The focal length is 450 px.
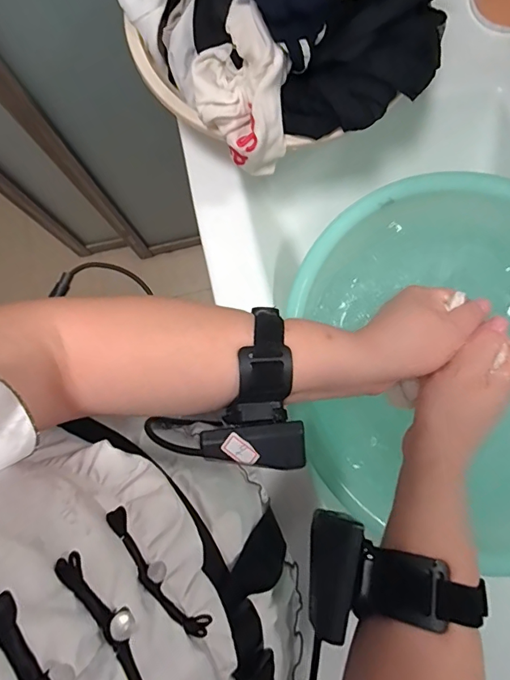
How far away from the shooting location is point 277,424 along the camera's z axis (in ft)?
1.034

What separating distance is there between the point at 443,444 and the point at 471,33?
0.491 m

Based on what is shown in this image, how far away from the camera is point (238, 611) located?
12.30 inches

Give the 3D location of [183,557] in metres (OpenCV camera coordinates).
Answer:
(-0.042, 0.126, 0.285)

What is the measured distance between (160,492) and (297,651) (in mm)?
171

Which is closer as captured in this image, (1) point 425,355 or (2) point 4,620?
(2) point 4,620

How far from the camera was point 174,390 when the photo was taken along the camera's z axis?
295mm

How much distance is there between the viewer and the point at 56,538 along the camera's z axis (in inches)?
8.41

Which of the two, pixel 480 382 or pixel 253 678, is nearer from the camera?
pixel 253 678

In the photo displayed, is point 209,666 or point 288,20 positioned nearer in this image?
point 209,666

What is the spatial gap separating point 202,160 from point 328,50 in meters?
0.173

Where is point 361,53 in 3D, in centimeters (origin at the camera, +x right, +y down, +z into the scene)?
(9.1, -24.3, 35.7)

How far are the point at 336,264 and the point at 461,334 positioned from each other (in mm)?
189

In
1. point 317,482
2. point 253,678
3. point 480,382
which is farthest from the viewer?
point 317,482

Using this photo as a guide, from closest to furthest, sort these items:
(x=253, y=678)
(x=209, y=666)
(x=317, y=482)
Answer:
(x=209, y=666)
(x=253, y=678)
(x=317, y=482)

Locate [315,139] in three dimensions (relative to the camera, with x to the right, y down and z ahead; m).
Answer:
(0.054, -0.179, 0.387)

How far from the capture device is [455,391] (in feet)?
1.041

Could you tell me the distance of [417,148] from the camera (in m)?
0.521

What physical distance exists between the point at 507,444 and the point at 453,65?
0.442m

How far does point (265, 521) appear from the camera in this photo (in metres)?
0.377

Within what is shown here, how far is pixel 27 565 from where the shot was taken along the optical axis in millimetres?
190

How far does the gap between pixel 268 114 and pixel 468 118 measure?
0.956 ft

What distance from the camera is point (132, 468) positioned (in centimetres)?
30.1
